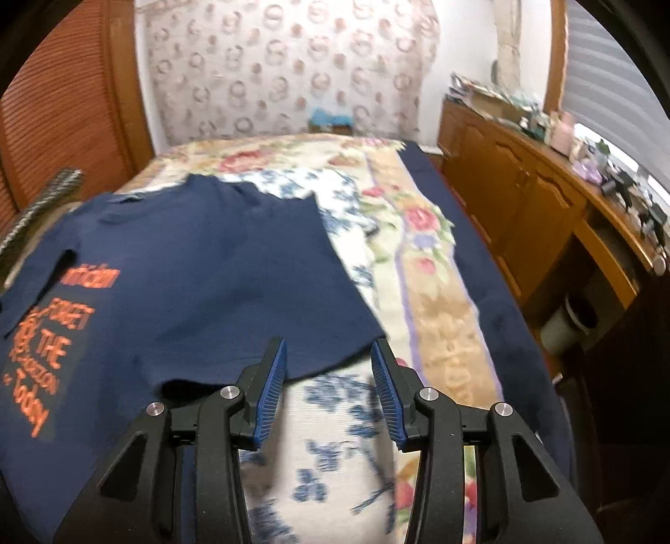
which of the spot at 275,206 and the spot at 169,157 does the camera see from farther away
The spot at 169,157.
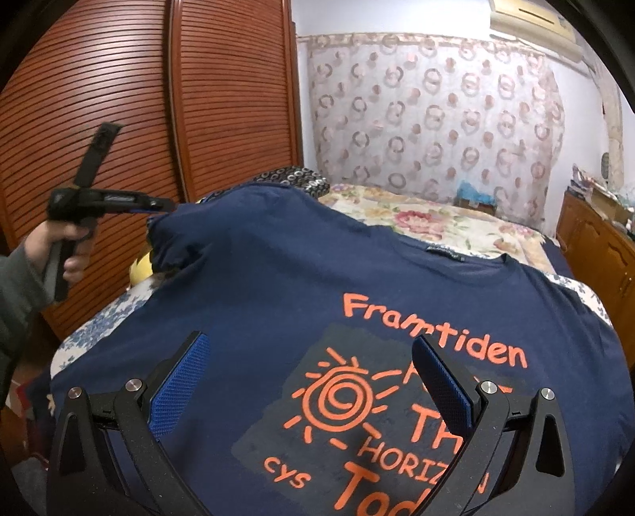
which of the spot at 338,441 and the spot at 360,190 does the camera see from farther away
The spot at 360,190.
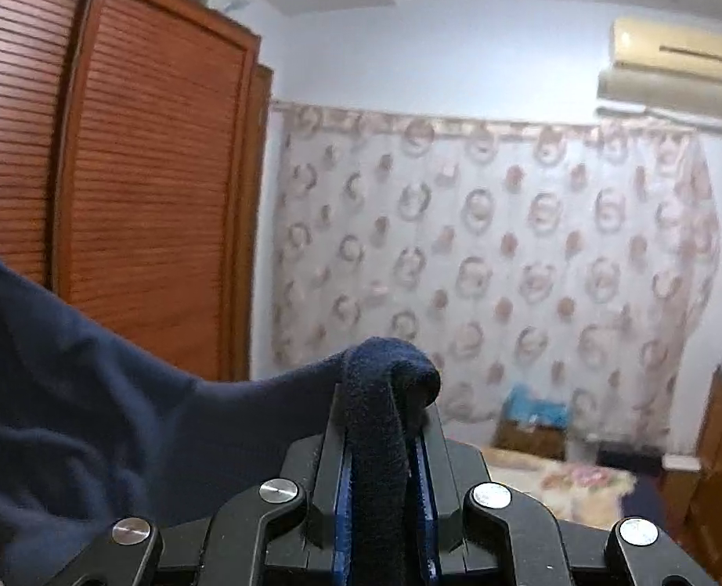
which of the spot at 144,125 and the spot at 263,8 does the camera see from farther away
The spot at 263,8.
